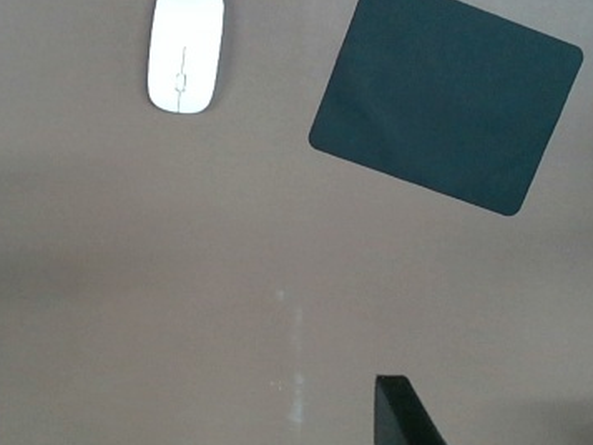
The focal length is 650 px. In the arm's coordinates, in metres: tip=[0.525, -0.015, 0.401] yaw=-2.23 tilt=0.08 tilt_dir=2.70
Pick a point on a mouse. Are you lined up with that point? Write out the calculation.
Mouse: pixel (186, 15)
Where the gripper would land: (208, 139)
Error right in the image ≈ -0.016 m
Error up in the image ≈ 0.108 m
Image right, in the arm's axes = (cos(yaw), sin(yaw)) = (cos(-2.23), sin(-2.23)) = (-0.612, -0.790)
Image up, in the arm's axes = (-sin(yaw), cos(yaw)) = (0.790, -0.612)
Move = error right · image right + error up · image up = -0.016 · (-0.612, -0.790) + 0.108 · (0.790, -0.612) = (0.095, -0.053) m
New position = tip + move = (0.525, -0.015) + (0.095, -0.053) = (0.620, -0.068) m
Distance to move = √(0.095² + (-0.053)²) = 0.109 m
Lined up (within 0.02 m)? 0.109 ≥ 0.02, so no
